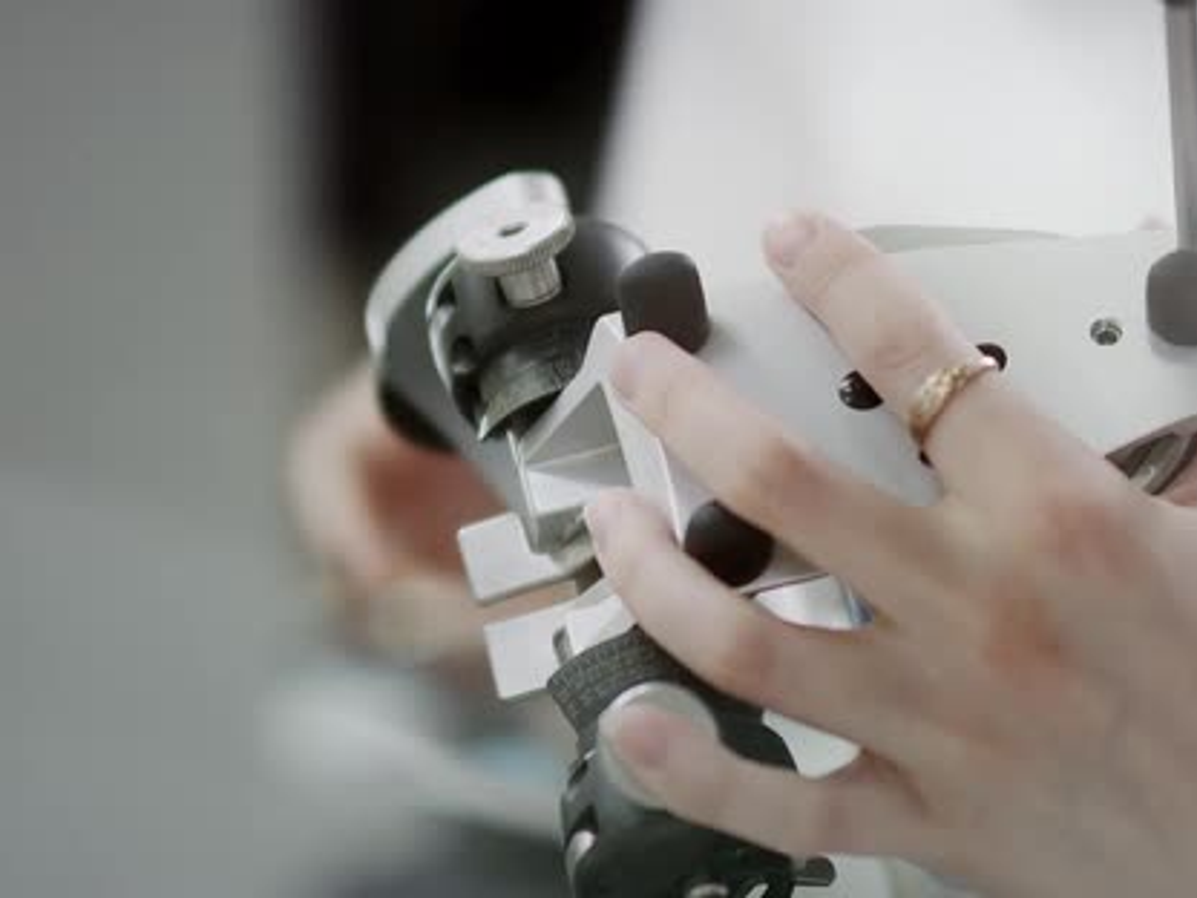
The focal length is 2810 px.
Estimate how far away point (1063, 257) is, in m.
0.505
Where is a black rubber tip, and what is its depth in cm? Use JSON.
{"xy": [666, 300], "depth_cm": 47.8}
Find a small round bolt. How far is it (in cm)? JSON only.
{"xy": [522, 251], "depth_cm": 51.3}
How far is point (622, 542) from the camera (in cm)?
46.2
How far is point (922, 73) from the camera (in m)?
0.750
